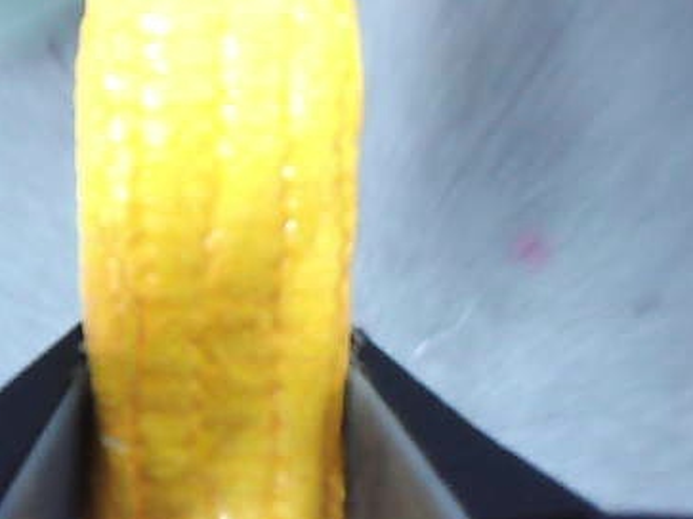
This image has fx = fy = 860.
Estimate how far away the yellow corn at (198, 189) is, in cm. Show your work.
Physical size ≈ 3.3 cm
Edge pixels: (78, 189), (355, 191)
Size in pixels = sqrt((355 - 78)^2 + (191 - 189)^2) = 277 px
Distance = focal length * physical size / size in pixels = 860 * 3.3 / 277 = 10.2 cm
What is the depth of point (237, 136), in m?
0.095
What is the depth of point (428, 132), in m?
0.264
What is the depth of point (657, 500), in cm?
25.3
